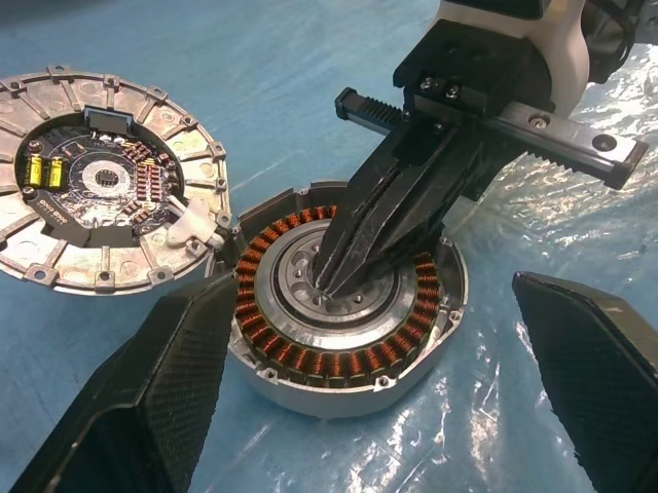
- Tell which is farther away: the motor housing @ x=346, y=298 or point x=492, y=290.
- Point x=492, y=290
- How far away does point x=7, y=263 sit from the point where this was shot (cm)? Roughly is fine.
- 11 centimetres
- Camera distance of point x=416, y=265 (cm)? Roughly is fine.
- 15 centimetres
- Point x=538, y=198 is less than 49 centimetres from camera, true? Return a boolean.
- True
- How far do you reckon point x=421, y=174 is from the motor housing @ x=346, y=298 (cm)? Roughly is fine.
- 5 centimetres
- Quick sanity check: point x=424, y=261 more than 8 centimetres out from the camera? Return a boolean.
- True
